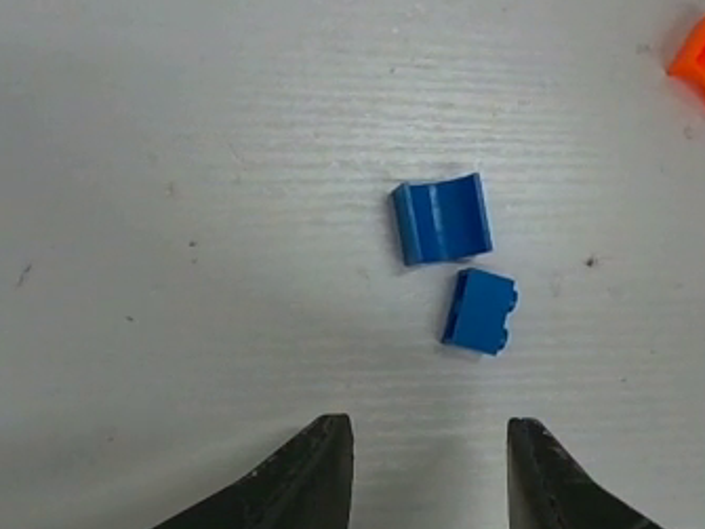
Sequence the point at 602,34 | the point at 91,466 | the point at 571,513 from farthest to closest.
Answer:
the point at 602,34
the point at 91,466
the point at 571,513

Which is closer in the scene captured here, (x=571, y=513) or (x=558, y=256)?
(x=571, y=513)

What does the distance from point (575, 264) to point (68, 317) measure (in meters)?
0.100

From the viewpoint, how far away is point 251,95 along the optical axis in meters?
0.164

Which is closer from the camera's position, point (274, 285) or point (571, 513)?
point (571, 513)

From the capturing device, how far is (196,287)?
160mm

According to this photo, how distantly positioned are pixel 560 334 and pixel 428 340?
1.14 inches

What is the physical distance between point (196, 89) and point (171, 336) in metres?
0.046

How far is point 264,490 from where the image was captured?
0.105m

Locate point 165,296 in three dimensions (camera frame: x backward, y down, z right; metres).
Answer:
(-0.159, 0.006, -0.034)

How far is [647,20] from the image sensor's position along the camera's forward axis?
0.179m

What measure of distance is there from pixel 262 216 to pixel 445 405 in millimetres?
52

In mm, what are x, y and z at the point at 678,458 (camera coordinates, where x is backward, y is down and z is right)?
(-172, 43, 72)

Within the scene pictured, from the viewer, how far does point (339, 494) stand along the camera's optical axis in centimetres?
13.7

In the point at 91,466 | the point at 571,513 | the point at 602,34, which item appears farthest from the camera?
the point at 602,34

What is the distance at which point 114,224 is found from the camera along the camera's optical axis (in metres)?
0.159

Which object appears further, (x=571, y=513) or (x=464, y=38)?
(x=464, y=38)

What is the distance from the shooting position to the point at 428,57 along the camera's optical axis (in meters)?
0.170

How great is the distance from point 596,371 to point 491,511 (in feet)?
0.122

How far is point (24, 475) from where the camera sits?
0.501 feet

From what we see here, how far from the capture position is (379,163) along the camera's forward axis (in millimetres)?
167

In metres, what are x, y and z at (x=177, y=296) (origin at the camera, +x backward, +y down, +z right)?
(-0.159, 0.006, -0.032)

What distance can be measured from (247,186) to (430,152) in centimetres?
3.7
